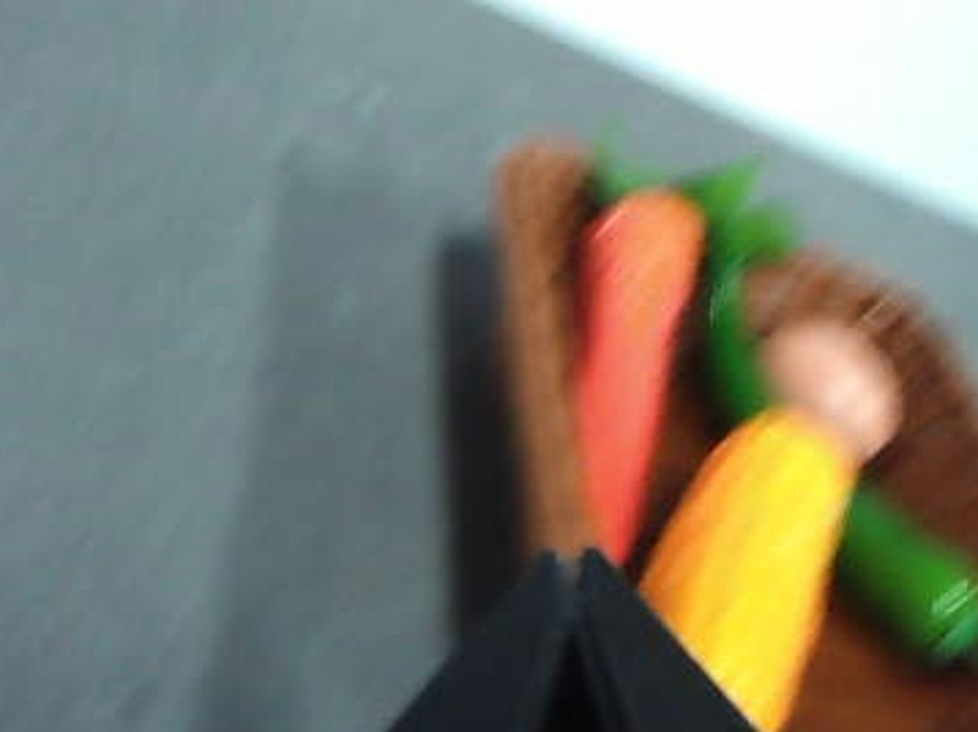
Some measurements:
Direction to move the gripper sideways, away from the corn near 760,558: left.
From the green vegetable near 905,588, the jaws are off to the left as seen in the photo.
